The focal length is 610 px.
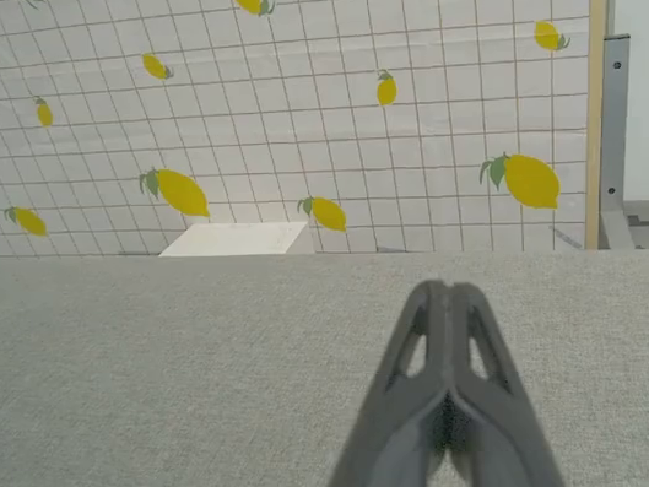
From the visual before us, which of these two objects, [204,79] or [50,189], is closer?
[204,79]

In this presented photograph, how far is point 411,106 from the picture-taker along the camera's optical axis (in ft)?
2.853

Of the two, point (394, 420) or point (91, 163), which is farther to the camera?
point (91, 163)

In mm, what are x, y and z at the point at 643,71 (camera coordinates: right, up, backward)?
(507, 276, -893)

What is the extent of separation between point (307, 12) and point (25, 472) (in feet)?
2.327

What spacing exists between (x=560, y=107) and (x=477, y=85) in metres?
0.118

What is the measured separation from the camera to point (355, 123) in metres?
0.912

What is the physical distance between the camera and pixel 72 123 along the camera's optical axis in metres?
1.081

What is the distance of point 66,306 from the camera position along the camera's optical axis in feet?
1.495

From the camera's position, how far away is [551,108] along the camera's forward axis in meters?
0.800

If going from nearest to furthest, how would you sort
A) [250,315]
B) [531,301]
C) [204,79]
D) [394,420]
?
1. [394,420]
2. [531,301]
3. [250,315]
4. [204,79]

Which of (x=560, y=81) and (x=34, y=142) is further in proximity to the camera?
(x=34, y=142)

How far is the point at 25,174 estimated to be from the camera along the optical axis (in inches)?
46.21

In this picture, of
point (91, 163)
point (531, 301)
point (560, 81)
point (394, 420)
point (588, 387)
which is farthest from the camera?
point (91, 163)

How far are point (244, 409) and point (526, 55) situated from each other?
65.5cm

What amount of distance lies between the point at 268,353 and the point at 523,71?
0.611 m

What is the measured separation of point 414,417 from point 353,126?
86.5 cm

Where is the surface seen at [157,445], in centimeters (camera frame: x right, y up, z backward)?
(-7.6, -9.5, -29.7)

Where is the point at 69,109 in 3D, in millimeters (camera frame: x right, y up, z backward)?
(-413, 221, -1070)

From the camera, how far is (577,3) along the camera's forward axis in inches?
28.57

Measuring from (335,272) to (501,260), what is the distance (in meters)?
0.116

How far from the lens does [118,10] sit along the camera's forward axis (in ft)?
3.107

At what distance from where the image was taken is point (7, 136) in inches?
44.90
